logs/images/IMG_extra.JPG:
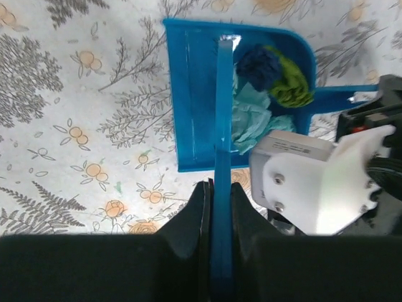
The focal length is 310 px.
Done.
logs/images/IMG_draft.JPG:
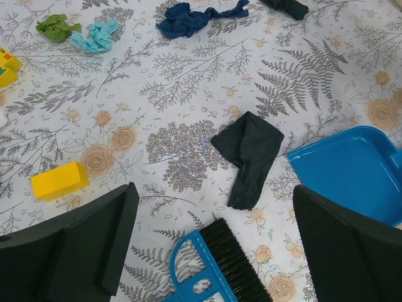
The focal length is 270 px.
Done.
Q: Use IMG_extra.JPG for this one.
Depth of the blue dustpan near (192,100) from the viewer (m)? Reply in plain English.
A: It's 0.258m away.
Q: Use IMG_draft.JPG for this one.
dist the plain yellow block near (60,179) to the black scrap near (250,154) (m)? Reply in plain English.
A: My estimate is 0.211m.
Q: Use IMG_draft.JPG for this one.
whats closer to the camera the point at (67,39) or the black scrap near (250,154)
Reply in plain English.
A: The black scrap near (250,154), I think.
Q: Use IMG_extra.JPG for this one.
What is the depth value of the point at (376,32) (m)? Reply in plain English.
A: It's roughly 0.258m from the lens.
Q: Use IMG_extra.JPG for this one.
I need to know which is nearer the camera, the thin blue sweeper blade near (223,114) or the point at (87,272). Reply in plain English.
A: The closer one is the point at (87,272).
